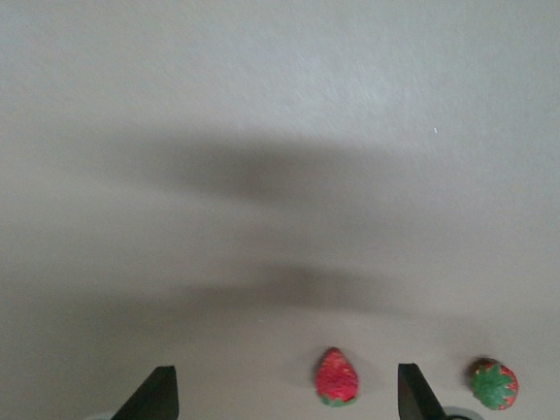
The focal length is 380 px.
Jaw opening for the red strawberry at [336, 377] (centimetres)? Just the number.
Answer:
3.1
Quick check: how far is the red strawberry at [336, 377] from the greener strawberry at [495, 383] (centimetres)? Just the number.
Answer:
11.0
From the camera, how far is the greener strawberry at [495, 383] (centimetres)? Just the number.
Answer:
25.7
